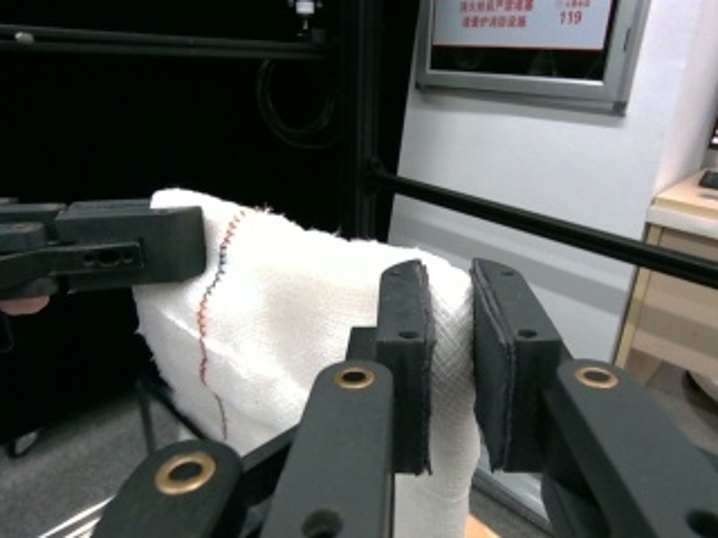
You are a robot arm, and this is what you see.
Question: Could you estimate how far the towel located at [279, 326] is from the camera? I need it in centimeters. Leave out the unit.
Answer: 15.3

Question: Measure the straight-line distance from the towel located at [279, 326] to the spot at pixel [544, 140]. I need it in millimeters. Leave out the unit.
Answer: 1237

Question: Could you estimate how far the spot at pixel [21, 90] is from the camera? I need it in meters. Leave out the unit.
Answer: 0.969

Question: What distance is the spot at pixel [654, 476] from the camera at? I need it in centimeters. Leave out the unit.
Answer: 4.9

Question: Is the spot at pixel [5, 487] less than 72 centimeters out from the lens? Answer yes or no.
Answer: no

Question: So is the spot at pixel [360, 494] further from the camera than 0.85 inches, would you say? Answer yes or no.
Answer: yes

